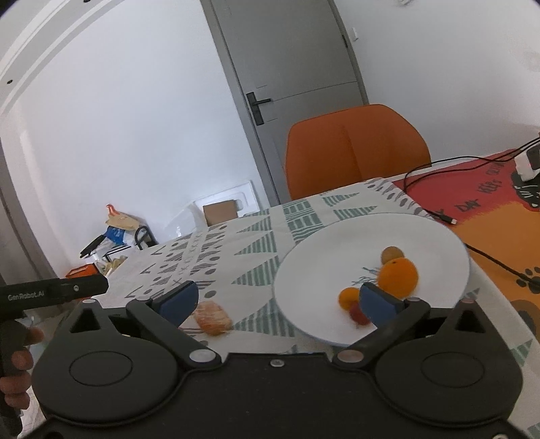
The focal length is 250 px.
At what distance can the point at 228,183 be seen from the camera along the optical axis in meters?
1.773

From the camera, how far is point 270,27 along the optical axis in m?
1.332

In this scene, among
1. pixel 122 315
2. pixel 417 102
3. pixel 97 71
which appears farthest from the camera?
pixel 97 71

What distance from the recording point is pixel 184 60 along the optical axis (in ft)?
4.614

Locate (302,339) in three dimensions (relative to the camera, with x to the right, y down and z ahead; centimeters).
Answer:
(2.4, 11.4, 22.8)

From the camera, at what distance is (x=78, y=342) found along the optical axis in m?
0.049

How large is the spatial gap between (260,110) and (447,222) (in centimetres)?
151.1

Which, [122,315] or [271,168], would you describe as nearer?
[122,315]

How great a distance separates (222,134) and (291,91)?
1.803 ft

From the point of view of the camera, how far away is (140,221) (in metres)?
1.865

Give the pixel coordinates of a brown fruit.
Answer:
[392,255]

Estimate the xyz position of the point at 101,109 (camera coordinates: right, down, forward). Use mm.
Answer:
(-1406, -907, 1491)

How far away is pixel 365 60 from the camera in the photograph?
4.274 feet

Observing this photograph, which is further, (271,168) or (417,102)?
(271,168)

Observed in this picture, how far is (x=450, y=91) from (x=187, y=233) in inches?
67.47

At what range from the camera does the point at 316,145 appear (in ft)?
2.493

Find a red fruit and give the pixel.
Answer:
[358,314]

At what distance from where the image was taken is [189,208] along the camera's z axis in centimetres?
169.4

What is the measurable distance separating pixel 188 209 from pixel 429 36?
67.90 inches

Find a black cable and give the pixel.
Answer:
(488, 257)
